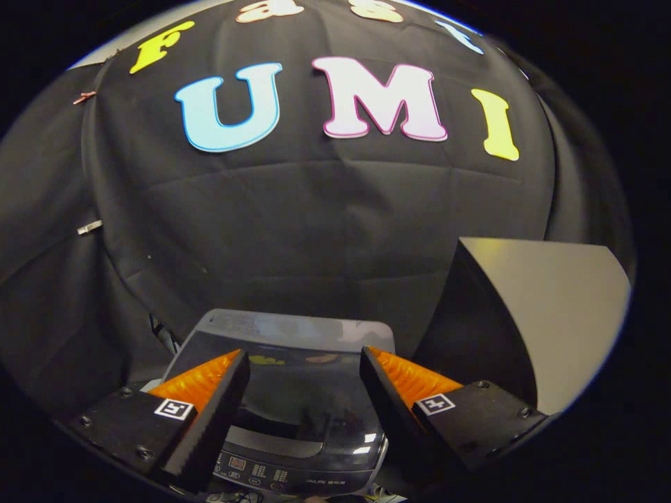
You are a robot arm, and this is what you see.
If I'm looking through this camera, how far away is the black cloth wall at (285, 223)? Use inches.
Approximately 24.5 inches.
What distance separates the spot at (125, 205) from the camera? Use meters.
Approximately 0.518 meters.
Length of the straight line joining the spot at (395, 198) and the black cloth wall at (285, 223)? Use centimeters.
Approximately 31.7 centimeters.
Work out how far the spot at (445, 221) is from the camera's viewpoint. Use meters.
Approximately 0.640 meters.
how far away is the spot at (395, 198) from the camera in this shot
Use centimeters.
Approximately 60.4 centimeters.
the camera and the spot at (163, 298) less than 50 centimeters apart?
No.
